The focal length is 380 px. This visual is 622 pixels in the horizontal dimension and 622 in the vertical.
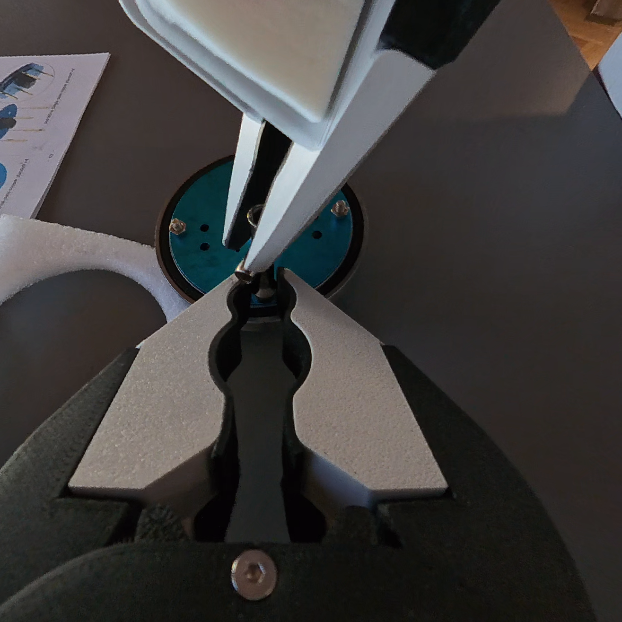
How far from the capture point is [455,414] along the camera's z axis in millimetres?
82

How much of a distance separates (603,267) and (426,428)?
6.39 inches

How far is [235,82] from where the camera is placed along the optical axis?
0.253ft

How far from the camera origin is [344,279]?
6.25 inches

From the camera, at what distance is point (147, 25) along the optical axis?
8.5 cm

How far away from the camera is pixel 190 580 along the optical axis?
4.8 centimetres

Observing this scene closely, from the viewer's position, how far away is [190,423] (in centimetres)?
7.3

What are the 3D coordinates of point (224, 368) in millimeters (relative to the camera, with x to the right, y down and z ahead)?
(-24, 16, 102)

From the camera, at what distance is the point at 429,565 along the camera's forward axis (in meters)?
0.05

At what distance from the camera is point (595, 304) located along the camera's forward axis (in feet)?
0.60

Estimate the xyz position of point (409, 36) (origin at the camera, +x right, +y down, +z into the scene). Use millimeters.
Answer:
(17, -50, 71)

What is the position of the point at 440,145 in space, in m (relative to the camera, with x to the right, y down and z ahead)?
(0.070, -0.093, 0.224)

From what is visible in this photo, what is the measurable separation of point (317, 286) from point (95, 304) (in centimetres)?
10.9

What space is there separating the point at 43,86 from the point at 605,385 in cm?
36.9

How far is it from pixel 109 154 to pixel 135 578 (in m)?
0.24

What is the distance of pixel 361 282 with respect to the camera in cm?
18.4
